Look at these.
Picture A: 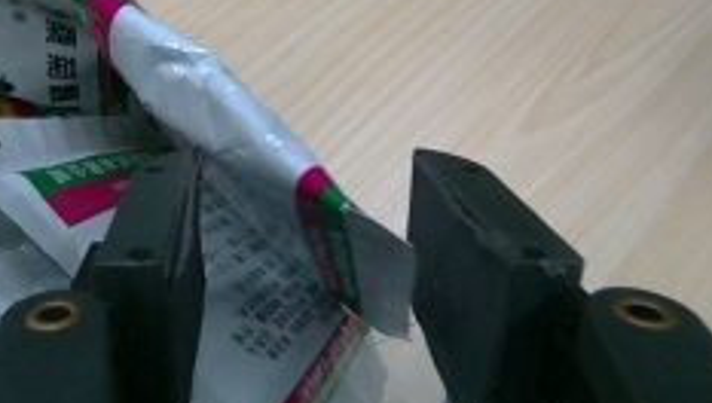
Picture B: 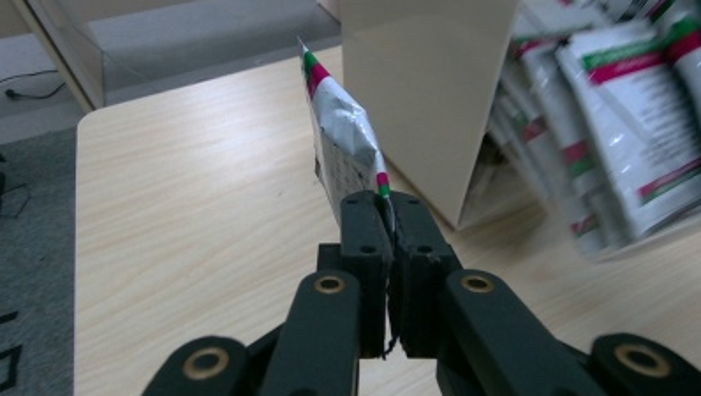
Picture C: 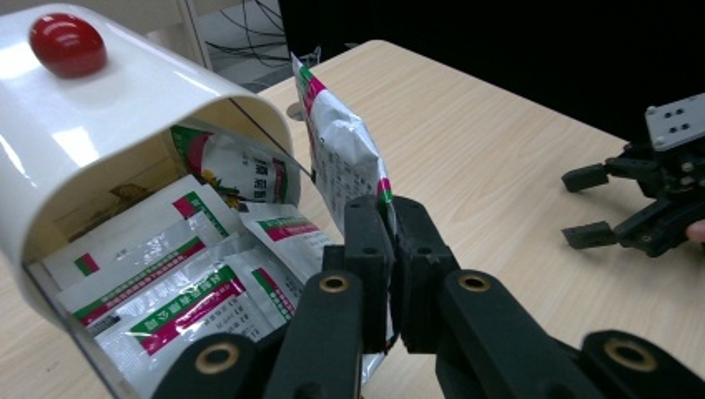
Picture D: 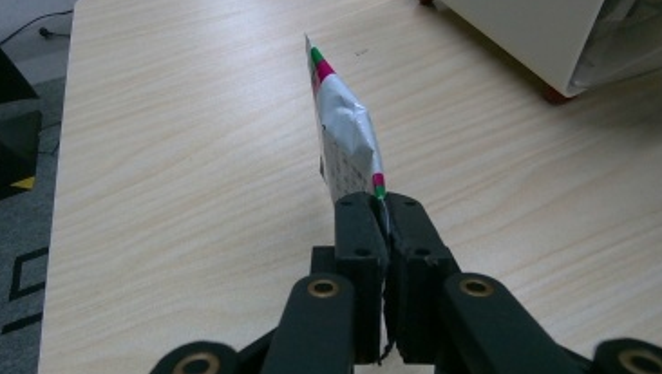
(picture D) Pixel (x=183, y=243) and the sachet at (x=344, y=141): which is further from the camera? Probably pixel (x=183, y=243).
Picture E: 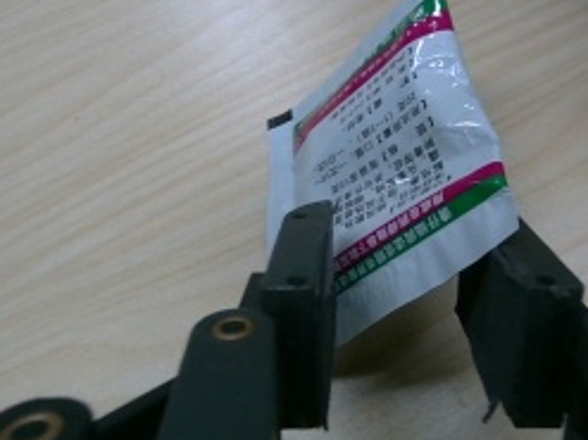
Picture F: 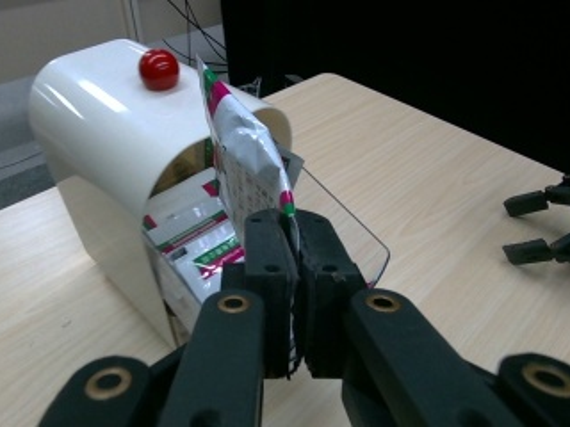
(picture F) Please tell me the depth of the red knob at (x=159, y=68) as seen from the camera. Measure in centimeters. Depth: 23.5 cm.
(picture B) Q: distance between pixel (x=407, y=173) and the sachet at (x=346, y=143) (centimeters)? Somewhere around 17.4 cm.
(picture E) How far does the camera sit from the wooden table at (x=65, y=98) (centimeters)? 19.5 cm.
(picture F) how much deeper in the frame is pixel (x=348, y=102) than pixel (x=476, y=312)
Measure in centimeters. Around 28.9 cm deeper.
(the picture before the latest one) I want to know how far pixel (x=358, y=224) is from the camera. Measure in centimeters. 9.9 cm from the camera.
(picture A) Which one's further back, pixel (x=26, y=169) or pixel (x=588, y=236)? Probably pixel (x=588, y=236).
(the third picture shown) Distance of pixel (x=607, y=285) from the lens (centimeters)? 33.2 cm, roughly.
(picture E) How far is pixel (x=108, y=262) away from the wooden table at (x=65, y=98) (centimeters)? 7.4 cm or so.
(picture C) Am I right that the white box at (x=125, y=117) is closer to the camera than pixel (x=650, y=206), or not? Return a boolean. true
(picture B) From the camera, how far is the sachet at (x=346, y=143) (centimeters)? 12.0 cm from the camera.
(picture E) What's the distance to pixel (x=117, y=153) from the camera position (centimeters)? Around 17.5 cm.
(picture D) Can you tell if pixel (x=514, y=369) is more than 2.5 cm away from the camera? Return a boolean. true
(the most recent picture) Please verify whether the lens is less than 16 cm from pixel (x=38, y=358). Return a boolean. false
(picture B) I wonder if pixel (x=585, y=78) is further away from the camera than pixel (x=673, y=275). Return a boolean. false
